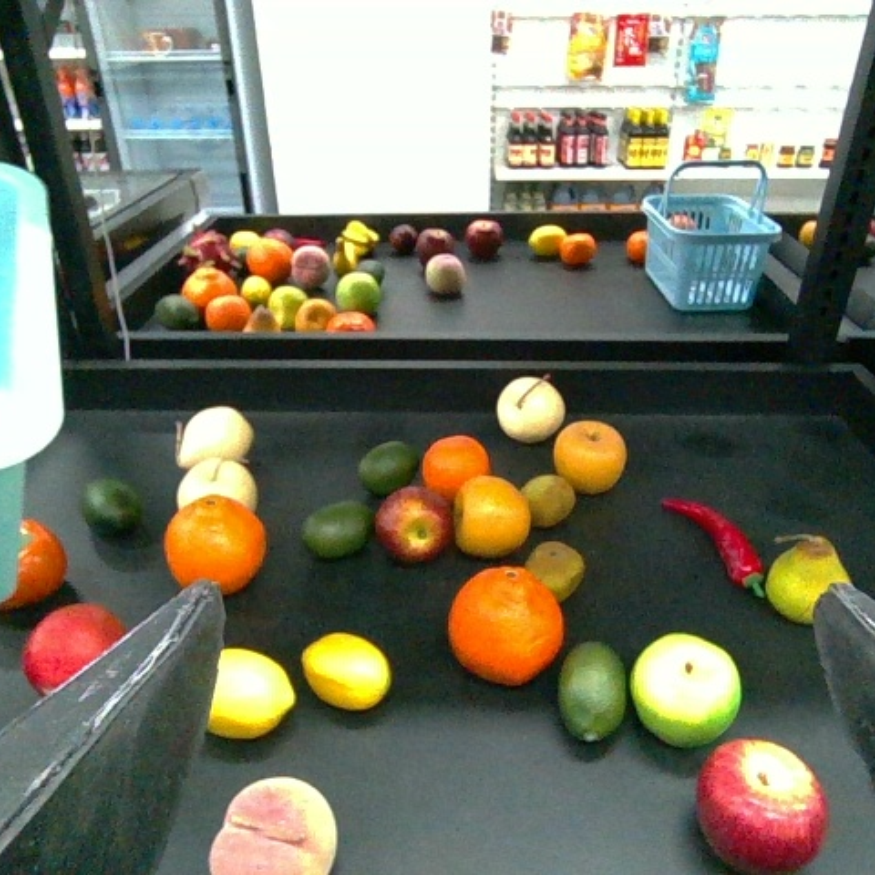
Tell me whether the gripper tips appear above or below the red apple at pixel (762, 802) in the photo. above
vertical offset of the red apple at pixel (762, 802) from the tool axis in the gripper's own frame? down 349 millimeters
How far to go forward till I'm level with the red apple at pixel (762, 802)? 203 millimeters
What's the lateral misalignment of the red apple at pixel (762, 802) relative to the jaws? right 184 millimeters
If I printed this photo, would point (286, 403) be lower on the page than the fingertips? no
